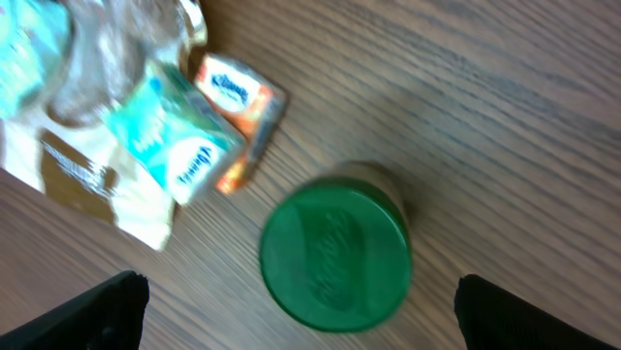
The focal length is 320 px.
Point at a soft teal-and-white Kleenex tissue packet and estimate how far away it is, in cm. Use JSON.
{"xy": [173, 132], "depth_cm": 17.1}
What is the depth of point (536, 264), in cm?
18.6
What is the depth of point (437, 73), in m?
0.188
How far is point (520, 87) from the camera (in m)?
0.178
